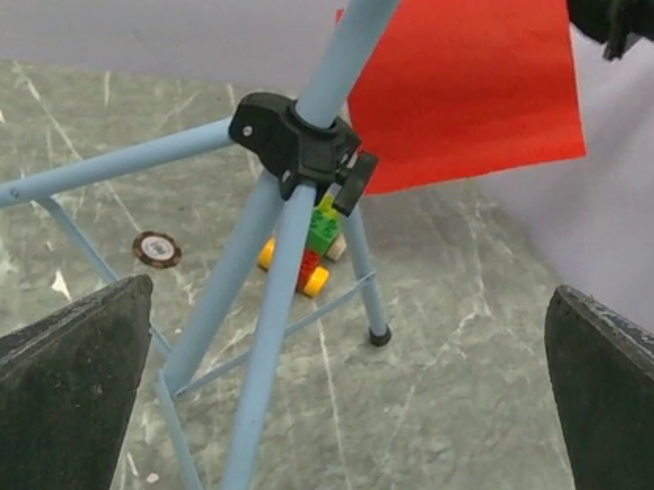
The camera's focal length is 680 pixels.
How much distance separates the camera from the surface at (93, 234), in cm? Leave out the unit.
55.9
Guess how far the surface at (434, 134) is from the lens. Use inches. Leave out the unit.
22.1
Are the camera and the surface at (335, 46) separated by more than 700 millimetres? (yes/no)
no
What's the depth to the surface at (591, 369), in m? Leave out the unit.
0.115
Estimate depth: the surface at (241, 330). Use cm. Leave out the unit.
55.7
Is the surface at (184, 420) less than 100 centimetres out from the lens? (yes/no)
yes
